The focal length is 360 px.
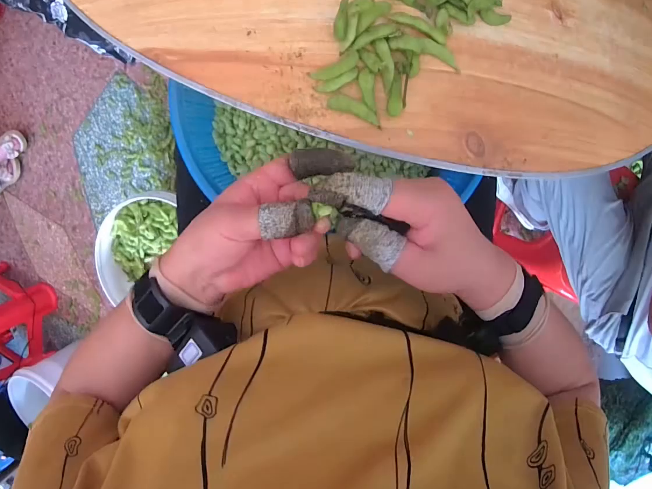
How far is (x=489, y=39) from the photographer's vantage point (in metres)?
0.252

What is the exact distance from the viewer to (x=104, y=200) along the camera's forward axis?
1051 millimetres

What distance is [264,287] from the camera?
0.318 metres

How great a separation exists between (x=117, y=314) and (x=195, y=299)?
7.4 cm

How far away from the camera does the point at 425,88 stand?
261 millimetres

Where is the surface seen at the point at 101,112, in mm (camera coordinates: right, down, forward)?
(-748, -445, 983)

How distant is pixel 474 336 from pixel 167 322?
24.1 centimetres

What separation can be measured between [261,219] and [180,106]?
27.0 centimetres

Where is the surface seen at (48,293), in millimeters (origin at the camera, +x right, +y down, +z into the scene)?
(-1079, 237, 1111)

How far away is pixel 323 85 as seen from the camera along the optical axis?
0.257m

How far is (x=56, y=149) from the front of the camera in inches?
40.09

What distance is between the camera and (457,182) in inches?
17.20

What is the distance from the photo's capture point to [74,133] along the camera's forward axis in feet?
3.300

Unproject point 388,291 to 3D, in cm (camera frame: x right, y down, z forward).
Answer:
(5.6, 4.2, 31.4)

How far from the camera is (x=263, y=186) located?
0.260 metres

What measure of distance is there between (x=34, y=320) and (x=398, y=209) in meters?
1.390

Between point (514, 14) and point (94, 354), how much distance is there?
48.2 centimetres
